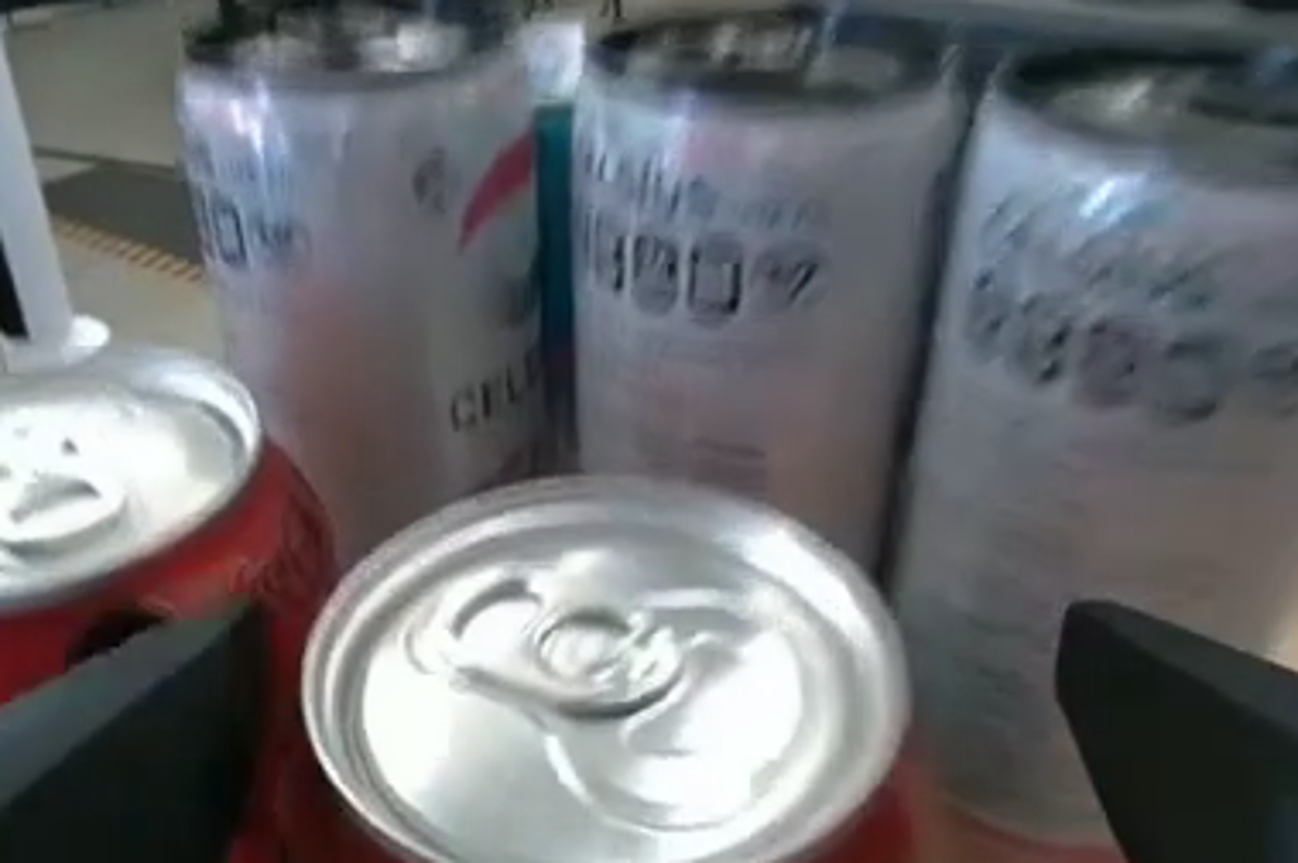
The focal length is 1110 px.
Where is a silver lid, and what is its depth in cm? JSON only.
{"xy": [607, 683], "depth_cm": 9.9}
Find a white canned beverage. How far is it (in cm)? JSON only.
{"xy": [768, 118], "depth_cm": 14.3}
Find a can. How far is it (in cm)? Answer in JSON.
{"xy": [1217, 200], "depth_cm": 12.1}
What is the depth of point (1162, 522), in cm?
13.9
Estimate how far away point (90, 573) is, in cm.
11.5
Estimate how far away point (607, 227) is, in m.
0.159
